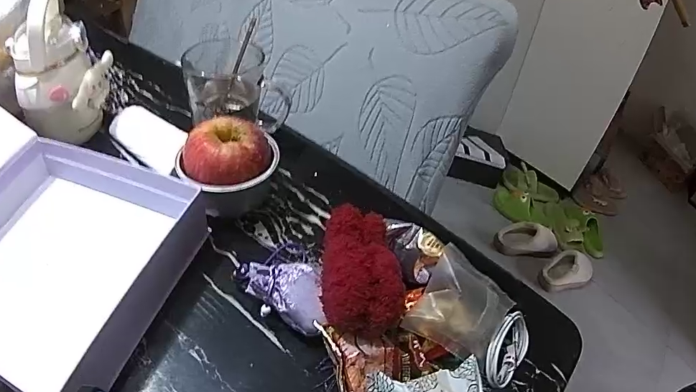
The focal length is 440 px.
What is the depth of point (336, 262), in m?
0.303
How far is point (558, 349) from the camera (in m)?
0.359
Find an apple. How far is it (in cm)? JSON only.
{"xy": [226, 150], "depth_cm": 37.2}
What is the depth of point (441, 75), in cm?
48.8
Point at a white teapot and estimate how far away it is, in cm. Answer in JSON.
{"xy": [59, 85], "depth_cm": 40.8}
